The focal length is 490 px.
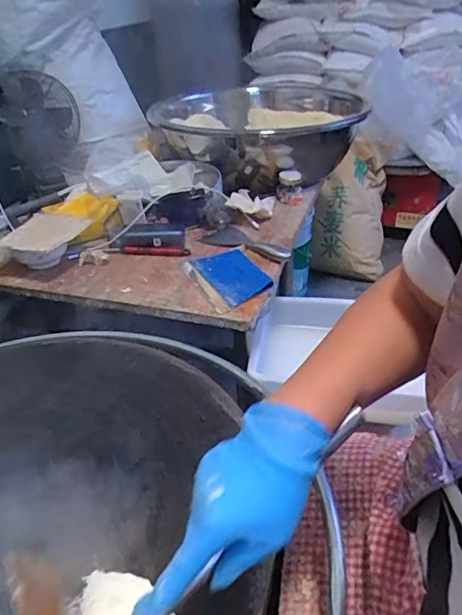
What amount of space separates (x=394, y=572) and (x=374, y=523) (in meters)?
0.049

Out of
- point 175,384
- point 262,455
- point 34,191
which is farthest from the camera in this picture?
point 34,191

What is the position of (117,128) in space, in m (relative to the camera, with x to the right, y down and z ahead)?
(-0.327, -0.517, 1.403)

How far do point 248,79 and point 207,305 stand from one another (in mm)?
1395

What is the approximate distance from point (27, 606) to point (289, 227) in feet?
2.804

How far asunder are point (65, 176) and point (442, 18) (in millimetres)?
1471

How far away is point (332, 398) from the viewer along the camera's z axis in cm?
36.6

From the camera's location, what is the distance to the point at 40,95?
1216mm

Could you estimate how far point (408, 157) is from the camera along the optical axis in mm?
1794

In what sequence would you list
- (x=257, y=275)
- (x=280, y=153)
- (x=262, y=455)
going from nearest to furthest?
(x=262, y=455), (x=257, y=275), (x=280, y=153)

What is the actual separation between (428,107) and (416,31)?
13.32 inches

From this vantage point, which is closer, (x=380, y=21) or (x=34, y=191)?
(x=34, y=191)

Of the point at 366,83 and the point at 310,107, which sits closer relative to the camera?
the point at 310,107

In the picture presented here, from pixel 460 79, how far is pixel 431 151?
0.251 metres

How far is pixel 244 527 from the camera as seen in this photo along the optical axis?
32.8 centimetres

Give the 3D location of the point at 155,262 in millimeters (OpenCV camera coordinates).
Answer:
(-150, -89, 965)

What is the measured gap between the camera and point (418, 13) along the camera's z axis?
1.865 m

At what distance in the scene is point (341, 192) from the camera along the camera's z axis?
1.759 metres

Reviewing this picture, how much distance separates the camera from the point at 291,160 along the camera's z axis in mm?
1151

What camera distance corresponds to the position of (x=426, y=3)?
1859 millimetres

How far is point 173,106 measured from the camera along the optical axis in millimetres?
1345

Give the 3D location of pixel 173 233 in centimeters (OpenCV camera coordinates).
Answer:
(-11.8, -15.3, 100.5)

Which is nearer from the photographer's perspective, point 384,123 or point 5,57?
point 5,57
